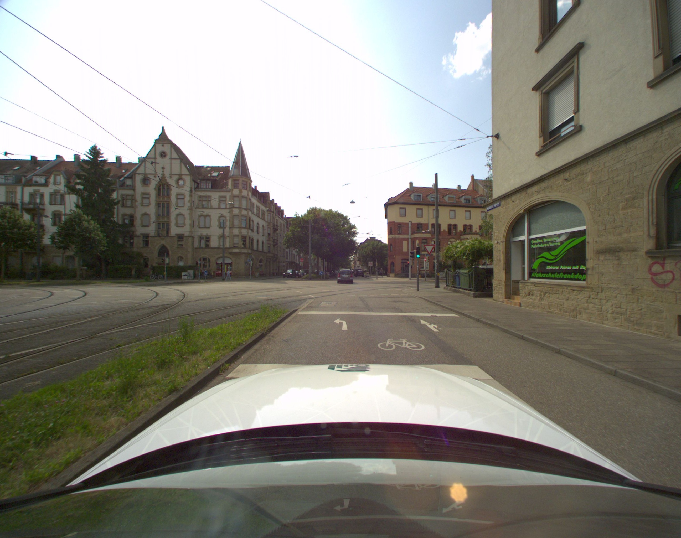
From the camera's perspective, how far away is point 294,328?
659cm

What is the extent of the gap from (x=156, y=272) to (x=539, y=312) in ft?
155

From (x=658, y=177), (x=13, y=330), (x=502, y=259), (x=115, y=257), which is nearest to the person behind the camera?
(x=658, y=177)

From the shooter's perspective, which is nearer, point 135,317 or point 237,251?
point 135,317

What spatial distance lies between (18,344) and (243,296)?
8.92 metres

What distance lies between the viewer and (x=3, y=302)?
12.1 meters

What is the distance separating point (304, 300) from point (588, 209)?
35.5 feet

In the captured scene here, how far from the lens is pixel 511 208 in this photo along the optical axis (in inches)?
406

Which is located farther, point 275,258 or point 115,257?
point 275,258

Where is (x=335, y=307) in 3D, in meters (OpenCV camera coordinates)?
(-0.38, 1.57, 10.19)

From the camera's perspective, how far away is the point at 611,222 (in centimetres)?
639

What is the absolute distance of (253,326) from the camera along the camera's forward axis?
6.03 metres

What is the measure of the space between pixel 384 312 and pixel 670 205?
24.1ft

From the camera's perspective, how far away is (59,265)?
44.0m

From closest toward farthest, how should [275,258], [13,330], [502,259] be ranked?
[13,330] < [502,259] < [275,258]

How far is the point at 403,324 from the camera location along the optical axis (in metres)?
7.09

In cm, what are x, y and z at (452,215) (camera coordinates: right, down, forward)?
(2169, -1036, 5164)

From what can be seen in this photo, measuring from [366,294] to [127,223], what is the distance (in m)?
49.7

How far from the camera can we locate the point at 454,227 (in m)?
54.3

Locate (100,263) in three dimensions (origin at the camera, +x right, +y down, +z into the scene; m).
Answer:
(-39.70, -0.68, 41.26)

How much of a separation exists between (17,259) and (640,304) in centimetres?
7279

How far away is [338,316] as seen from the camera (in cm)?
807

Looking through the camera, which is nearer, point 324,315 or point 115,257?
point 324,315
